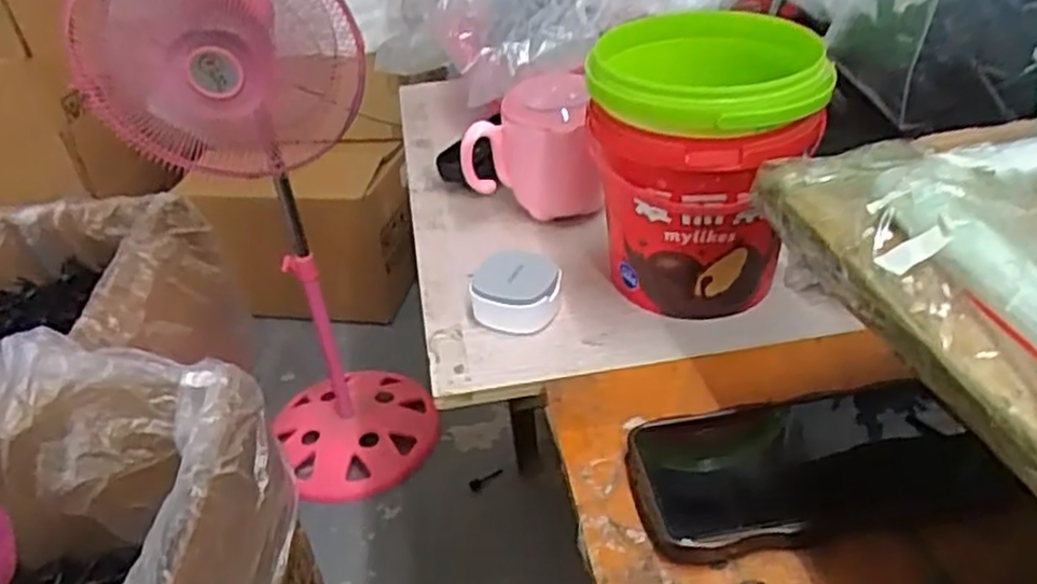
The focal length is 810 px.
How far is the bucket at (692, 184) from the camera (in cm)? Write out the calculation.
Edges: (709, 11), (709, 320)
True size ≈ 18.9 cm
Apparent size = 320 - 11 = 309 px
Distance = focal length × true size / apparent size = 810 × 18.9 / 309 = 49.5 cm
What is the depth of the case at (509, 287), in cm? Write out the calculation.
Edges: (468, 291), (561, 291)
True size ≈ 6.0 cm
Apparent size = 561 - 468 = 93 px
Distance = focal length × true size / apparent size = 810 × 6.0 / 93 = 52.3 cm
